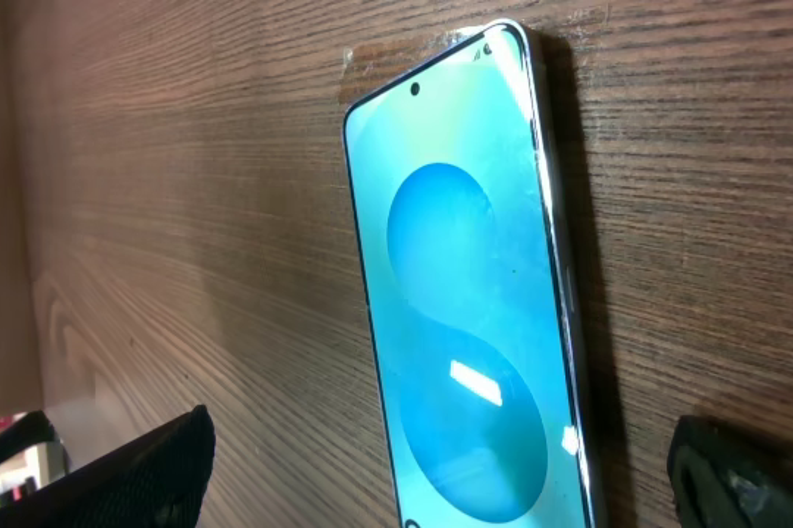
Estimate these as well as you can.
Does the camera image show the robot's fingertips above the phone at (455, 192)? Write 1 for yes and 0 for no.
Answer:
0.
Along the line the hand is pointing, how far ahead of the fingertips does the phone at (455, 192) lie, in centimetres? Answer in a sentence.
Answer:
The fingertips would draw even with the phone at (455, 192) after a forward move of 4.2 cm.
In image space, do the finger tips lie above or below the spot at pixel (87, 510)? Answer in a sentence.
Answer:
In the camera image, the finger tips are above the spot at pixel (87, 510).
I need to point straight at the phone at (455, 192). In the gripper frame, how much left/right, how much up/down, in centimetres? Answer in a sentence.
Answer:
In the gripper's own frame, pointing the fingers straight at the phone at (455, 192) calls for a shift of 0.3 cm to the right and 3.8 cm up.
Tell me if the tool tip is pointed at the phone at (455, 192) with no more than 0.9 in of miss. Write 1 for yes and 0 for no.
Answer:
0
